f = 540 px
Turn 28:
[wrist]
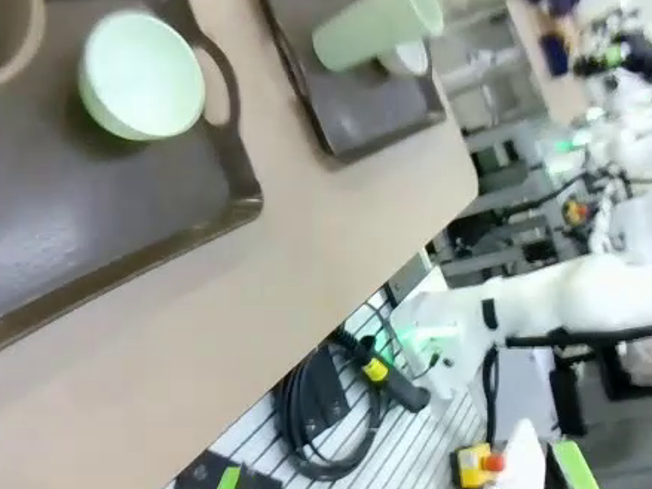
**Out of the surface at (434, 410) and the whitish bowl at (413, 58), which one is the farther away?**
The surface at (434, 410).

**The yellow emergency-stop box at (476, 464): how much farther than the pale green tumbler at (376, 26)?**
Roughly 33.7 cm.

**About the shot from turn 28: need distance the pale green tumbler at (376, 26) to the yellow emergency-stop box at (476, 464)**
Roughly 81.1 cm.

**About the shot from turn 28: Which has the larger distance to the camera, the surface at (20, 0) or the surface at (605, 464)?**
The surface at (605, 464).

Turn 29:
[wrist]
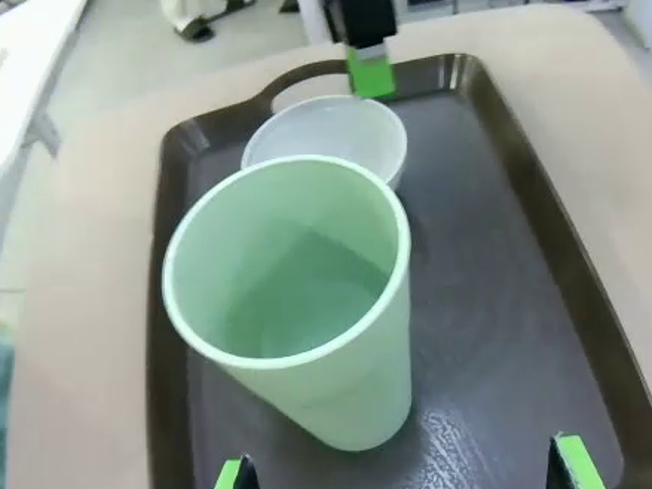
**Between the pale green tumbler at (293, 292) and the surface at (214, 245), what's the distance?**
Roughly 6.4 cm.

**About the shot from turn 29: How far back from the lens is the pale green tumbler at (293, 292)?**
Roughly 26.8 cm.

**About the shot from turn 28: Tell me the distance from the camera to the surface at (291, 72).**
Roughly 64.9 cm.

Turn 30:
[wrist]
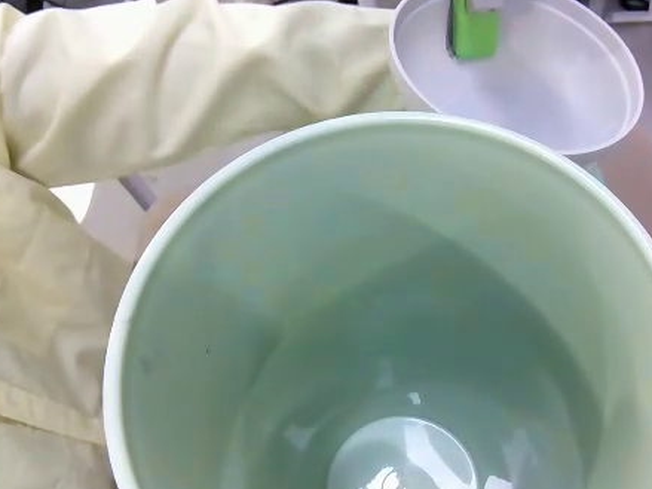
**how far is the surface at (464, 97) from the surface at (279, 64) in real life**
Roughly 16.2 cm.

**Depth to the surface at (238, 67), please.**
Roughly 36.7 cm.

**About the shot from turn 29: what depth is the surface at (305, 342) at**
Roughly 29.7 cm.

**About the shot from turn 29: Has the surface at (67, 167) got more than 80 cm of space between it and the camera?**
No.

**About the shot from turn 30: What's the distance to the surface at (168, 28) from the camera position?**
Roughly 36.4 cm.

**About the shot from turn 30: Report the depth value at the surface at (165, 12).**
Roughly 36.5 cm.

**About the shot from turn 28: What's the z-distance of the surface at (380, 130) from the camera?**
Roughly 78.1 cm.

